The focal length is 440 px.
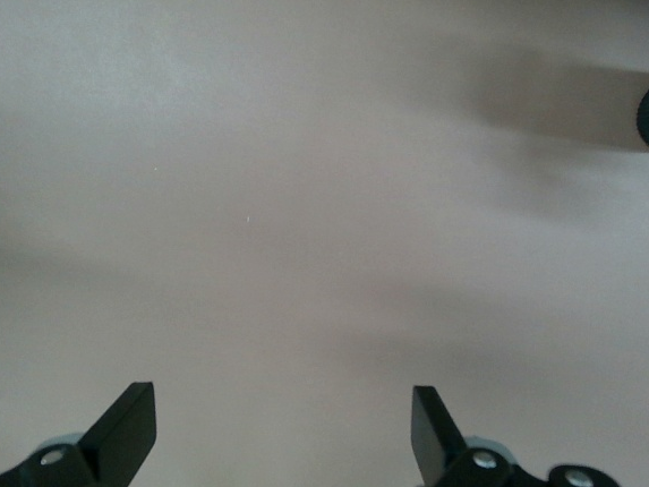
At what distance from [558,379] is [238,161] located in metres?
0.530

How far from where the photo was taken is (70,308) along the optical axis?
1.893ft

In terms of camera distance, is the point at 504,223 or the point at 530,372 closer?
the point at 504,223

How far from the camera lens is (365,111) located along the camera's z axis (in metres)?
0.544

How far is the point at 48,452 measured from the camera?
0.358 ft

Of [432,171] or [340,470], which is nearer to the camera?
[432,171]

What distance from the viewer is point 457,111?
1.795 ft

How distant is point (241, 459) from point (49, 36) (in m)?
0.608

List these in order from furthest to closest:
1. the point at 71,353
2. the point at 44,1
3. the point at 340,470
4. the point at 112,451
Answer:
the point at 340,470 > the point at 71,353 > the point at 44,1 > the point at 112,451

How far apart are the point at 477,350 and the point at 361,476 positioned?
0.247 m

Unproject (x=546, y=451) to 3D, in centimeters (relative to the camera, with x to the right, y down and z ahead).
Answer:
(31.9, 29.9, 63.5)

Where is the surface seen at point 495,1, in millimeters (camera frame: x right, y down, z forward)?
(207, -293, 525)

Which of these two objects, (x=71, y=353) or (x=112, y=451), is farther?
(x=71, y=353)

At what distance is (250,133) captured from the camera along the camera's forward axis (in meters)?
0.544

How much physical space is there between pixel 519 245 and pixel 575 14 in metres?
0.290

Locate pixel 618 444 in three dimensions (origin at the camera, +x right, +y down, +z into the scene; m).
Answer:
(0.423, 0.289, 0.636)

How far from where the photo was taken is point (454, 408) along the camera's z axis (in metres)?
0.619

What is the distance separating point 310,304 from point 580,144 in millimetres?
403

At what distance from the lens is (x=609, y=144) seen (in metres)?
0.560

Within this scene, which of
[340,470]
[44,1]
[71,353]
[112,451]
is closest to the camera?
[112,451]

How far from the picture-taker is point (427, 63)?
536 millimetres

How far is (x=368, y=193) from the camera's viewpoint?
56.2cm

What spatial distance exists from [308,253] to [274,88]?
210 mm
